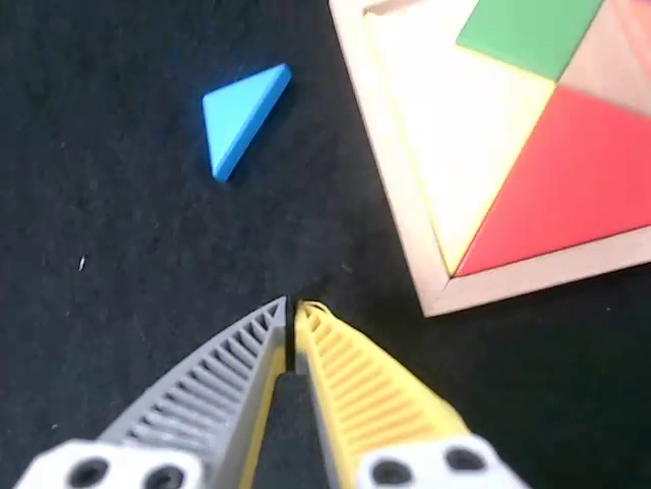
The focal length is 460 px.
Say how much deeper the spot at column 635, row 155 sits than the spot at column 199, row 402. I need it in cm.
5.1

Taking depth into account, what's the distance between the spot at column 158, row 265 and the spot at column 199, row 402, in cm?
9.6

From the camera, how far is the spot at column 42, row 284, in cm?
18.6

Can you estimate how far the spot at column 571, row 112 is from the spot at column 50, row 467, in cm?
16.0

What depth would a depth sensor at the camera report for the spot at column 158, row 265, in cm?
17.5

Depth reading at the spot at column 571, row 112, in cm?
14.5

